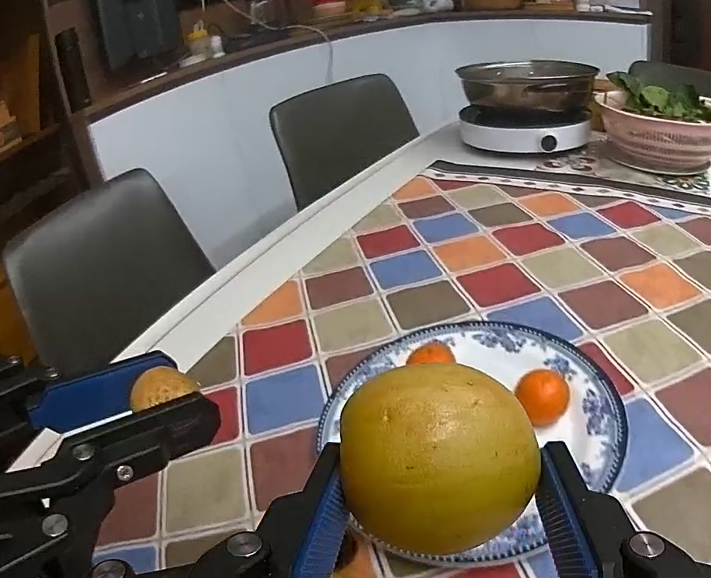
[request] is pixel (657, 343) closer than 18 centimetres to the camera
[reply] No
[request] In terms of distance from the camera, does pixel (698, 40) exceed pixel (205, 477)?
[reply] Yes
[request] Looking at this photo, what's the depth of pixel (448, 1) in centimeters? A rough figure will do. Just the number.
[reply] 190
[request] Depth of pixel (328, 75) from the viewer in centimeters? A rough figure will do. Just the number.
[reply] 140
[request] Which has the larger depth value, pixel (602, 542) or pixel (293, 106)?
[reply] pixel (293, 106)
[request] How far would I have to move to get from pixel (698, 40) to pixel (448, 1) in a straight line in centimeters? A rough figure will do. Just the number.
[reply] 118
